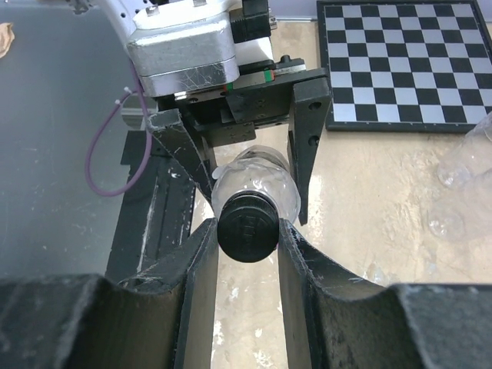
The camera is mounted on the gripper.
Considering only the image's vertical axis, the way the black cap at <248, 222> lies from the chessboard at <409, 64> is down.
the location of the bottle at <255, 192> relative to the black cap at <248, 222>, in camera left/right, up/down, forward/back: 0.3 cm to the right, 1.4 cm up and 2.2 cm forward
Measured against the chessboard at <409, 64>, the bottle falls to the left in the image.
The depth of the chessboard at <409, 64> relative to the bottle, from the camera's perspective: farther.
